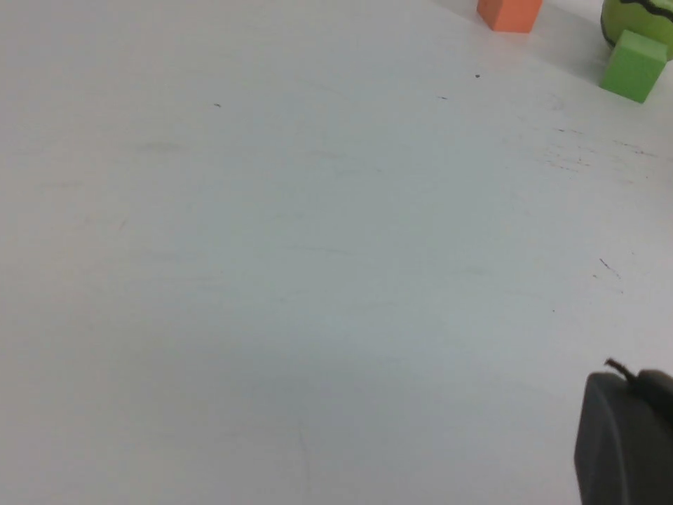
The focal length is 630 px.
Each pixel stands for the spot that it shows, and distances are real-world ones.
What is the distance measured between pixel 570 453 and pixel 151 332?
0.167 meters

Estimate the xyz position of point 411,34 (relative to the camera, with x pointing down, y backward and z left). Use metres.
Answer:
(-0.162, -0.470, -0.056)

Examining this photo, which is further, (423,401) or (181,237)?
(181,237)

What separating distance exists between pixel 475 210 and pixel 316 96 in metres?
0.124

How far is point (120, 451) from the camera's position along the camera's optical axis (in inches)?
8.34

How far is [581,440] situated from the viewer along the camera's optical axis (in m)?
0.114

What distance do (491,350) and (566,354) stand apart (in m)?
0.035

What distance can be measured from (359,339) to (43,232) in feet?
0.455

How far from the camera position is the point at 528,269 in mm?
309

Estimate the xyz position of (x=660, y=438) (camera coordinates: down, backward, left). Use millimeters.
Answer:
(27, -91, -48)

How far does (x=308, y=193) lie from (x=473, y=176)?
0.100m

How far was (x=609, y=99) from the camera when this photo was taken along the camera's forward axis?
1.495ft

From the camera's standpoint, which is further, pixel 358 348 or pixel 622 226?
pixel 622 226

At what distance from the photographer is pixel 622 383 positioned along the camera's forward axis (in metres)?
0.105

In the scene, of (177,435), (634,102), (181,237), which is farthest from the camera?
(634,102)

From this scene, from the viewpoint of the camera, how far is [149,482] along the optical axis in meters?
0.206

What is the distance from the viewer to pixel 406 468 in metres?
0.223

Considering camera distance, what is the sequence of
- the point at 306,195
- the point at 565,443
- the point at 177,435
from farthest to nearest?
the point at 306,195, the point at 565,443, the point at 177,435

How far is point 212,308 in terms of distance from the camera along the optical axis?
25.9cm

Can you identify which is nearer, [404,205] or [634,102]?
[404,205]

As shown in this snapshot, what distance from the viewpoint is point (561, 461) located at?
9.26 inches

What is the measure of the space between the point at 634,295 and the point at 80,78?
0.312 meters

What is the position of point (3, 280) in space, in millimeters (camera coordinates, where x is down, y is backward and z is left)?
(11, -253, 127)
